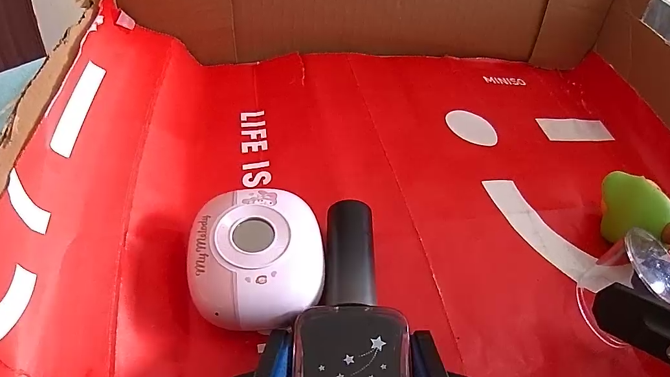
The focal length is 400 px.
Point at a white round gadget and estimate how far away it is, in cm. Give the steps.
Position in the image: (256, 244)
Edges: (187, 259), (323, 259)
Size in the image = 323 - 187 = 136 px
Actual size ≈ 4.5 cm
Distance = focal length * actual size / size in the image = 400 * 4.5 / 136 = 13.2 cm
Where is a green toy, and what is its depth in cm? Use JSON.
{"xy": [634, 203], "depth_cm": 14.8}
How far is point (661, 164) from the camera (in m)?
0.210
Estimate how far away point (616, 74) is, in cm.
24.5
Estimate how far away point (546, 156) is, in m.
0.210
